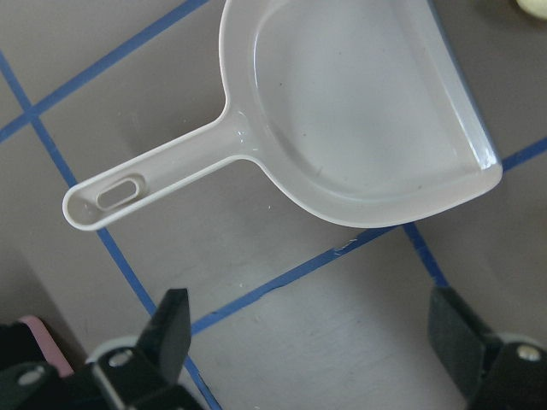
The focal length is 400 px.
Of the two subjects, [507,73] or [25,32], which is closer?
[507,73]

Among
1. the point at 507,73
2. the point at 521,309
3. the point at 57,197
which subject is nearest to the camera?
the point at 507,73

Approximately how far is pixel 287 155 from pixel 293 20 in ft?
0.348

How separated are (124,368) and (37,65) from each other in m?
0.345

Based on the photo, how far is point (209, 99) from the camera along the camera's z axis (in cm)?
33.4

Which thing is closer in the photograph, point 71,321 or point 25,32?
point 25,32

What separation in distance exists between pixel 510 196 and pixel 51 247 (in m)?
0.404

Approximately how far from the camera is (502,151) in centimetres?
31.8

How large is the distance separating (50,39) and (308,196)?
0.257 m

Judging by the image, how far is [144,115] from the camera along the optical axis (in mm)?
342

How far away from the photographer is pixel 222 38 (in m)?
0.324

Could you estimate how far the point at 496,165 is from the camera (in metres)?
0.312

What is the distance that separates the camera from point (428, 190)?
0.322 meters

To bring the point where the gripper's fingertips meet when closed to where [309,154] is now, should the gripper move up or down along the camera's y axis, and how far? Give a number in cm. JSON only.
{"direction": "up", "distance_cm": 7.9}

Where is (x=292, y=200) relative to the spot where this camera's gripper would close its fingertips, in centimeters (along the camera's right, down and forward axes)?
(-0.1, -4.1, 17.7)

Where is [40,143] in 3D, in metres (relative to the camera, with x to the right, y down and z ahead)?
(-0.214, -0.054, 0.356)

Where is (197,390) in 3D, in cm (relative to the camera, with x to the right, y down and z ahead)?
(-7.8, 17.8, 37.9)

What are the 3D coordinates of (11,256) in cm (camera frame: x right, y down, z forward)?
(-25.4, 5.1, 37.7)

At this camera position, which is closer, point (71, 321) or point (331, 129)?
point (331, 129)

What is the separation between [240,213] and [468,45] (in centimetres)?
22.6

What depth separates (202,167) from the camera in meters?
0.340

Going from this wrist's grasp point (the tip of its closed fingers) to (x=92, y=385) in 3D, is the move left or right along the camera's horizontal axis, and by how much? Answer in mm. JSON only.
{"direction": "left", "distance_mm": 56}

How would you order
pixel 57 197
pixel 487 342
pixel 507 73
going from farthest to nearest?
pixel 57 197 > pixel 507 73 > pixel 487 342

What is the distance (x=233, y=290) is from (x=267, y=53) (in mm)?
205

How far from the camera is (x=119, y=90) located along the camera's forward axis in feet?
1.118

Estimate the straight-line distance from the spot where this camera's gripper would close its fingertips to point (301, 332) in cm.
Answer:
21.5

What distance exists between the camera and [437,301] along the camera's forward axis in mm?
137
